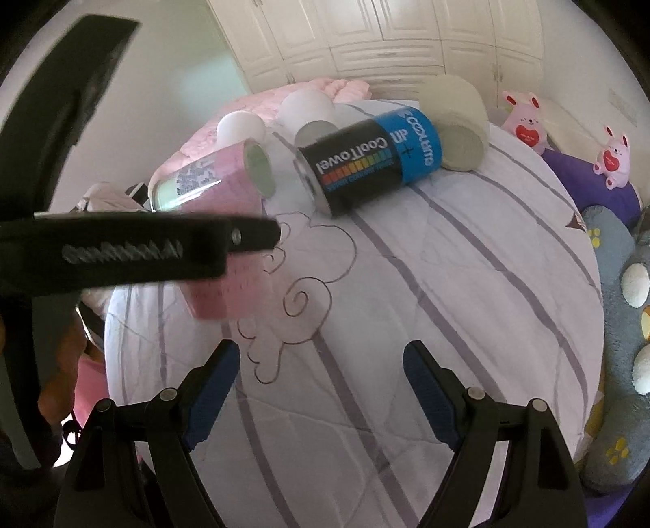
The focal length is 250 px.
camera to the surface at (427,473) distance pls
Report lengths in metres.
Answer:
0.086 m.
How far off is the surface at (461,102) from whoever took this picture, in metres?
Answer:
0.156 m.
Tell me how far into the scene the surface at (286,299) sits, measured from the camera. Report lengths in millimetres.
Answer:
167 mm.
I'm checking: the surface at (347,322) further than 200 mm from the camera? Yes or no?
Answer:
No.
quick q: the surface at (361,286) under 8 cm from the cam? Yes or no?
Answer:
No.
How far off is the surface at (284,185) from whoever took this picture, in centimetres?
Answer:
24.9 cm.
